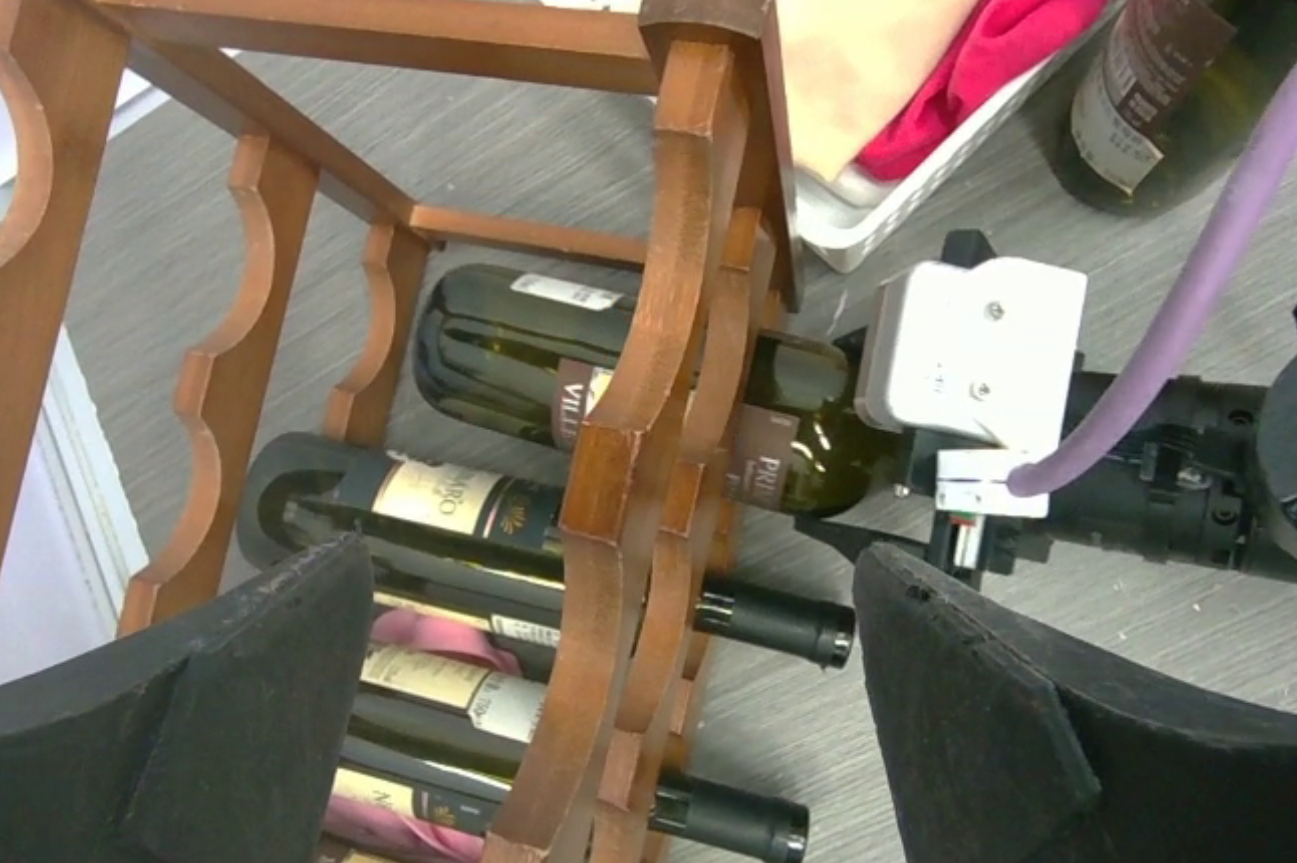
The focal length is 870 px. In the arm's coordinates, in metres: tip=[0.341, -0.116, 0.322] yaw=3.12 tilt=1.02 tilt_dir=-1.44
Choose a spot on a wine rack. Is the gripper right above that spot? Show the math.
Wine rack: at (83, 19)
Spot straight below the gripper: (760, 556)
Gap right in the picture ≈ -0.172 m
Gap up in the picture ≈ 0.156 m
Picture right, in the arm's axes = (cos(yaw), sin(yaw)) = (cos(3.12), sin(3.12)) = (-1.000, 0.022)
Picture up, in the arm's axes = (-sin(yaw), cos(yaw)) = (-0.022, -1.000)
Move = gap right × picture right + gap up × picture up = -0.172 × (-1.000, 0.022) + 0.156 × (-0.022, -1.000) = (0.169, -0.160) m
Goal = tip + move = (0.341, -0.116) + (0.169, -0.160) = (0.510, -0.276) m
Distance to move = √(0.169² + (-0.160)²) = 0.233 m
Lined up (within 0.02 m)? 0.233 ≥ 0.02, so no
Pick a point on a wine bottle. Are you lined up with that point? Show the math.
Wine bottle: at (715, 815)
Spot straight below the gripper: (760, 556)
Gap right in the picture ≈ -0.018 m
Gap up in the picture ≈ -0.117 m
Picture right, in the arm's axes = (cos(yaw), sin(yaw)) = (cos(3.12), sin(3.12)) = (-1.000, 0.022)
Picture up, in the arm's axes = (-sin(yaw), cos(yaw)) = (-0.022, -1.000)
Move = gap right × picture right + gap up × picture up = -0.018 × (-1.000, 0.022) + (-0.117) × (-0.022, -1.000) = (0.021, 0.117) m
Goal = tip + move = (0.341, -0.116) + (0.021, 0.117) = (0.362, 0.001) m
Distance to move = √(0.021² + 0.117²) = 0.119 m
Lined up (within 0.02 m)? 0.119 ≥ 0.02, so no
